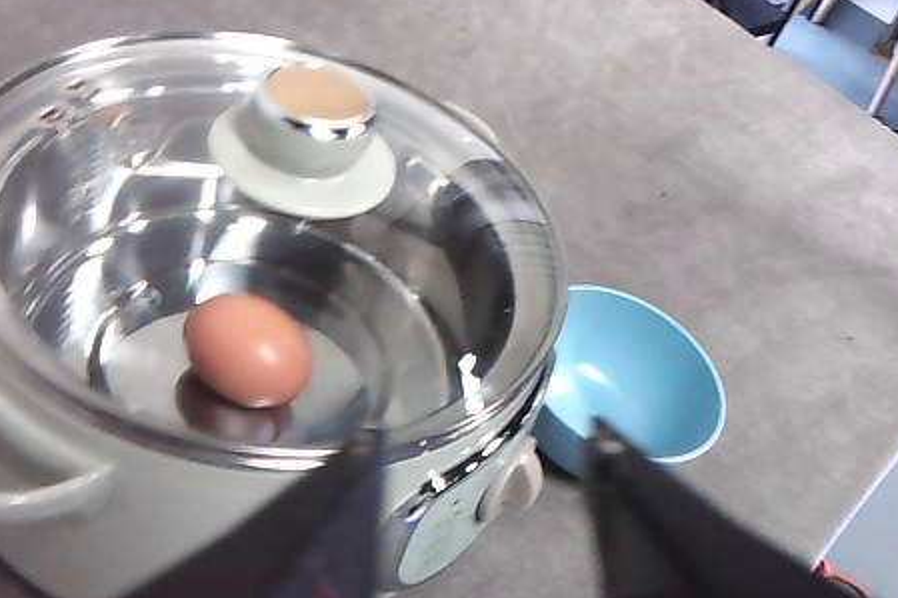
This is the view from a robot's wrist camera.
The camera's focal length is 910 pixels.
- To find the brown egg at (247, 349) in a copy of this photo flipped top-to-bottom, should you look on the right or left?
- left
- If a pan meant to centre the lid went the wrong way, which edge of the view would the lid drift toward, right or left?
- left
